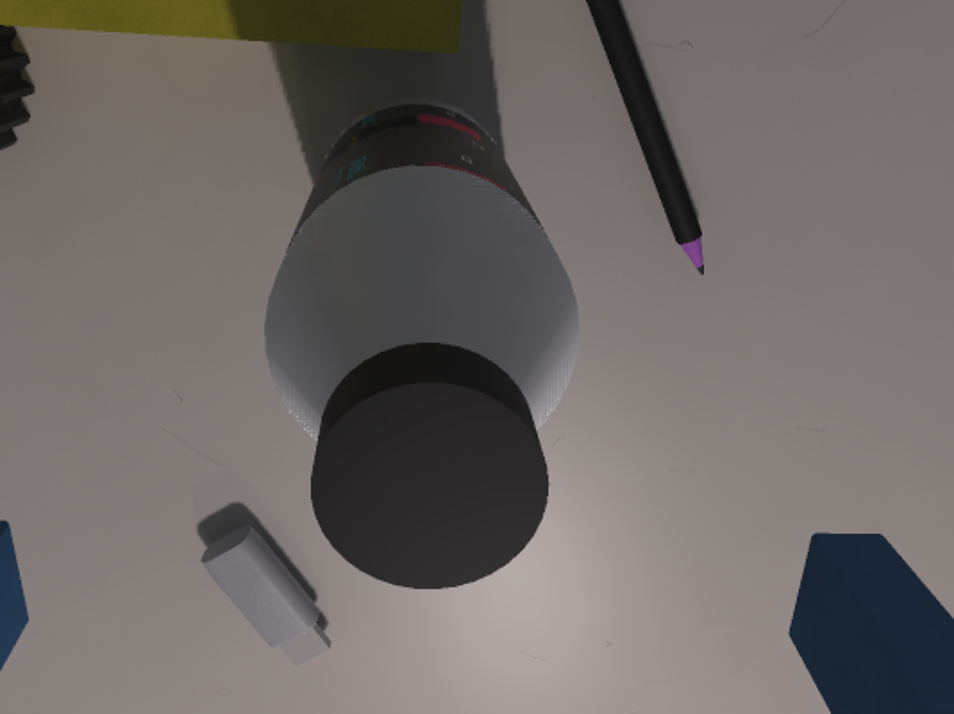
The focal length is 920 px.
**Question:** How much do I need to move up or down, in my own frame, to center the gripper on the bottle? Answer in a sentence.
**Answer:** In the wrist view, the vertical jog that puts the tool tip in line with the bottle is 0.3 inches up.

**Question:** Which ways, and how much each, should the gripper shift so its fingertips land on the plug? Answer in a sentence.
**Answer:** The arm brings its fingertips to the plug by translating the gripper 1.8 inches to the left, 5.7 inches down and 6.8 inches forward.

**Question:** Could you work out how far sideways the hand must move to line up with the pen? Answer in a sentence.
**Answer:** Compared with the fingertips, the pen sits off to the side by 2.4 inches to the right.

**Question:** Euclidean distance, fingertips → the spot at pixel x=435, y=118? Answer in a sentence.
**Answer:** From the fingertips, the distance to the spot at pixel x=435, y=118 comes to 6.1 inches.

